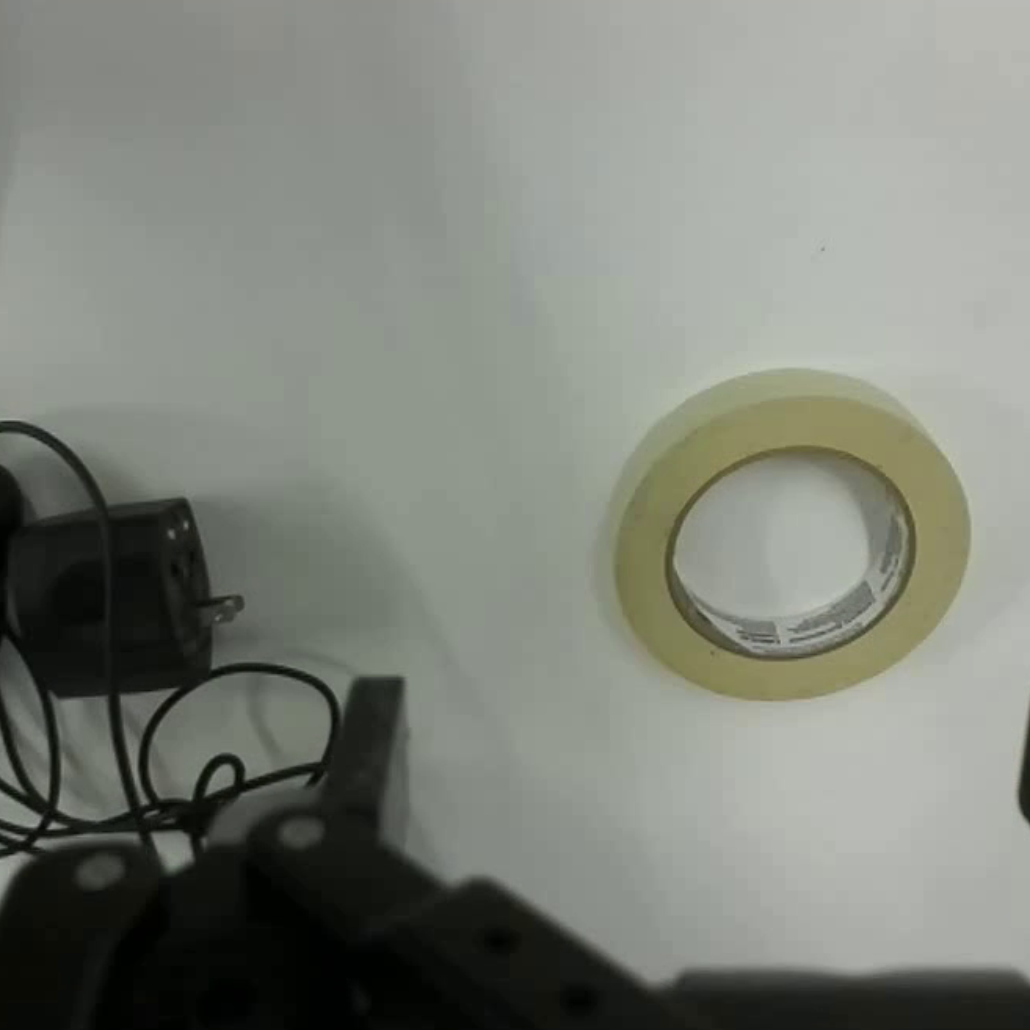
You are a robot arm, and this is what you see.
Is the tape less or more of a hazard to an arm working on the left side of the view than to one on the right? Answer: less
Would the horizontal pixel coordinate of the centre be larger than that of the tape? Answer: no
